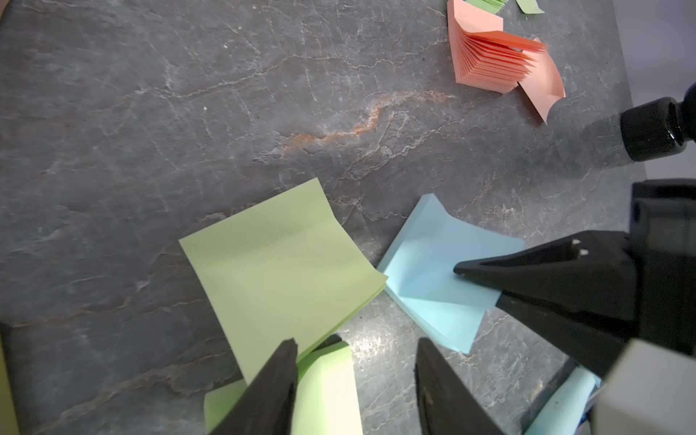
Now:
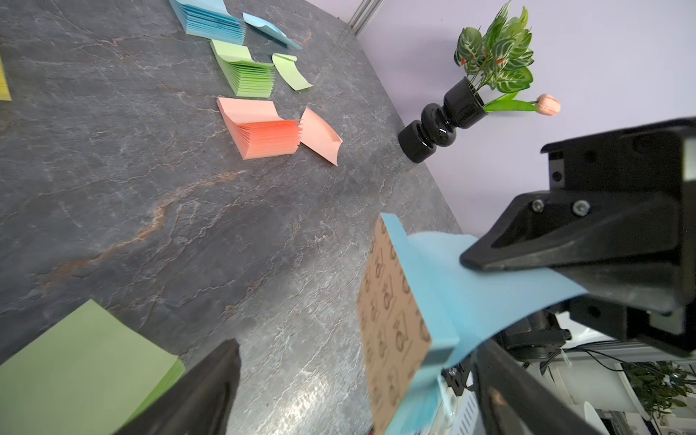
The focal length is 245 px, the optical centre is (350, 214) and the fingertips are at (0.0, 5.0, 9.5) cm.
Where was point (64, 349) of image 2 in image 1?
[289, 218]
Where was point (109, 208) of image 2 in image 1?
[338, 91]
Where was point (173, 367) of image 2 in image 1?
[381, 287]
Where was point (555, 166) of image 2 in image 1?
out of view
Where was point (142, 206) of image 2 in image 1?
[363, 99]
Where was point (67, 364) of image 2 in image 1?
[290, 232]
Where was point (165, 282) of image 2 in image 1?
[366, 189]
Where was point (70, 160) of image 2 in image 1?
[320, 28]
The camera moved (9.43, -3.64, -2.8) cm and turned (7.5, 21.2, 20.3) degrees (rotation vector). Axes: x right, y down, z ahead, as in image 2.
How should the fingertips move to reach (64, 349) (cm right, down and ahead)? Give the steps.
In image 1: (289, 218)
Lens distortion: small
Corrected for the turn = (289, 218) rotated by (-7.5, -21.2, -20.3) degrees = (190, 297)
Shift in x = 190 - 64 = 126 px
Pixels from centre = 190 - 350 = -160 px
Depth = (focal length * move right - pixels from centre * move ahead) / shift = (245 * 9.43 - (-160) * (-2.8)) / 126 = (2310.35 - 448) / 126 = 1862.35 / 126 = 14.8 cm
Right of the camera: about -17.4 cm
Down from the camera: about 7.7 cm
Offset = (right, down, depth) - fingertips = (-17.4, 7.7, 14.8) - (0.0, 5.0, 9.5) = (-17.4, 2.7, 5.3) cm
Between the fingers? no
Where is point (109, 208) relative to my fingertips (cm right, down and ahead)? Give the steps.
In image 1: (338, 91)
Lens distortion: small
Corrected for the turn = (338, 91) rotated by (-7.5, -21.2, -20.3) degrees = (205, 145)
Shift in x = 205 - 109 = 96 px
Pixels from centre = 205 - 350 = -145 px
Depth = (focal length * move right - pixels from centre * move ahead) / shift = (245 * 9.43 - (-145) * (-2.8)) / 96 = (2310.35 - 406) / 96 = 1904.35 / 96 = 19.8 cm
Right of the camera = (x - centre x) * depth / focal length = (109 - 350) * 19.8 / 245 = -19.5 cm
Down from the camera = (y - centre y) * depth / focal length = (208 - 214) * 19.8 / 245 = -0.5 cm
Offset = (right, down, depth) - fingertips = (-19.5, -0.5, 19.8) - (0.0, 5.0, 9.5) = (-19.5, -5.5, 10.3) cm
Between the fingers? no
